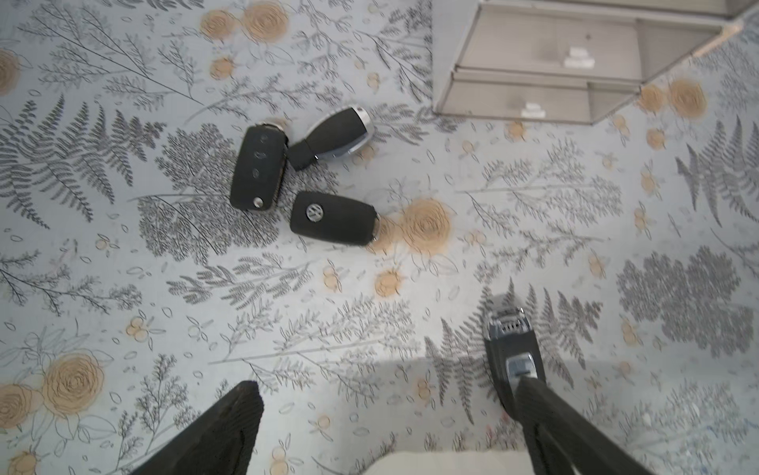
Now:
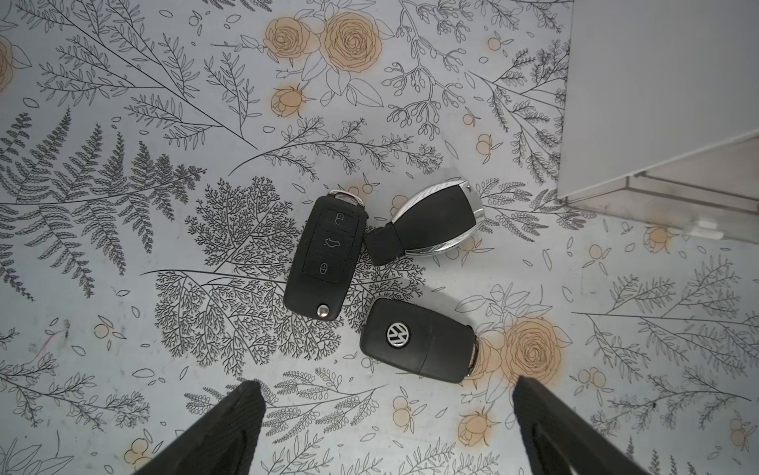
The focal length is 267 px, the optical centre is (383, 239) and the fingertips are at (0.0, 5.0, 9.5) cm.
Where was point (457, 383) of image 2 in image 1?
[368, 249]
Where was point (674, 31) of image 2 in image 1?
out of view
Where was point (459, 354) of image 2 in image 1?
[363, 222]
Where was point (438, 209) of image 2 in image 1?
[335, 124]
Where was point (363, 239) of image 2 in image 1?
[286, 156]
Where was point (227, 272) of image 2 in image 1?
[190, 193]
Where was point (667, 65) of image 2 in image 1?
out of view
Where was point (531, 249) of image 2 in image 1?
[417, 151]
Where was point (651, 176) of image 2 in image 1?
[463, 67]
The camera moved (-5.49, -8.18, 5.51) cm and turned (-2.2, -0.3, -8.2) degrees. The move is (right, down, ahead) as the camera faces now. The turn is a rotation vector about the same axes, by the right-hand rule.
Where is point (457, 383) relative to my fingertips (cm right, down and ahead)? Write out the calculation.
In image 1: (368, 249)
Lens distortion: small
Corrected for the turn = (368, 249) rotated by (2.2, 0.3, 8.2) degrees = (369, 237)
Disparity in y = 237 - 383 = -146 px
Pixels from centre = 237 - 239 = -2 px
Depth = (focal length * move down - pixels from centre * move ahead) / disparity = (267 * (-8.18) - (-2) * 5.51) / (-146) = (-2184.06 - (-11.02)) / (-146) = -2173.04 / (-146) = 14.9 cm
Right of the camera: about 4.1 cm
Down from the camera: about 7.5 cm
Offset = (right, down, depth) - fingertips = (4.1, 7.5, 14.9) - (0.0, 5.0, 9.5) = (4.1, 2.5, 5.4) cm
Would the fingertips close on that exact spot? no
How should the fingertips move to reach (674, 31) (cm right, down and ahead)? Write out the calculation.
In image 1: out of view, so can't triangulate
Estimated depth: about 12.2 cm
Right of the camera: about 13.3 cm
Down from the camera: about -8.9 cm
Offset = (right, down, depth) - fingertips = (13.3, -8.9, 12.2) - (0.0, 5.0, 9.5) = (13.3, -13.9, 2.7) cm
Would the fingertips close on that exact spot? no
